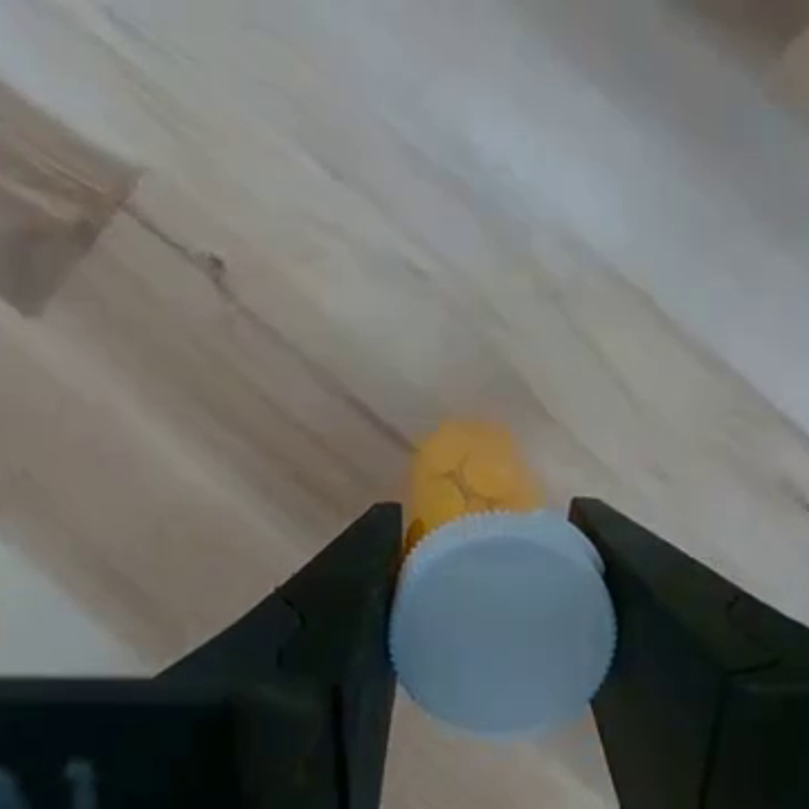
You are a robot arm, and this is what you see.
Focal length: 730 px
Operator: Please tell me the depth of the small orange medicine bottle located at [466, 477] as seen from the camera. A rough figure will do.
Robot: 5 inches.
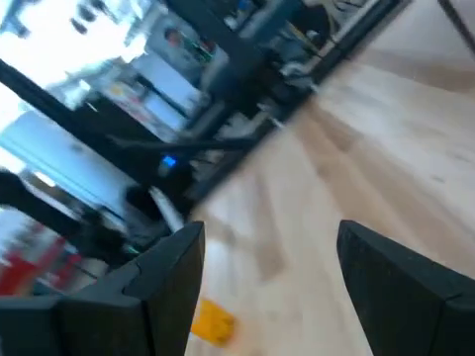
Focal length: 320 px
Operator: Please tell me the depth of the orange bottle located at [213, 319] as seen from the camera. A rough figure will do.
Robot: 15 inches.
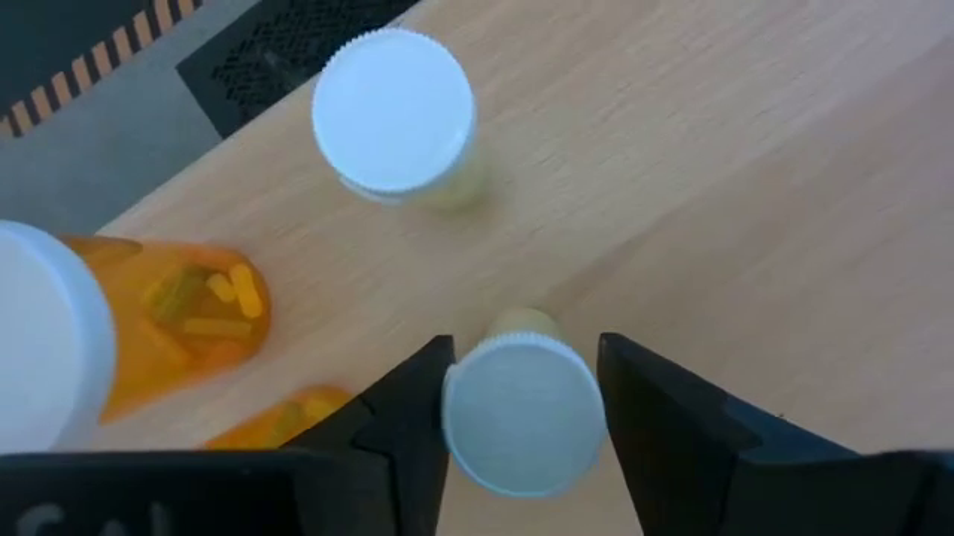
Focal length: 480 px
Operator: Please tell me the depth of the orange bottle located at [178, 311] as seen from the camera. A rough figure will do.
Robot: 4 inches.
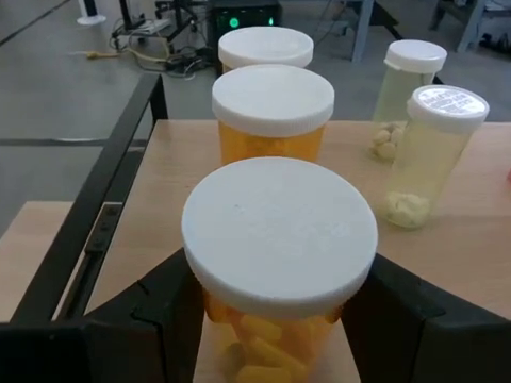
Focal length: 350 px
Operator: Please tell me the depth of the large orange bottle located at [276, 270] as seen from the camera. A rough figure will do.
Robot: 3 inches.
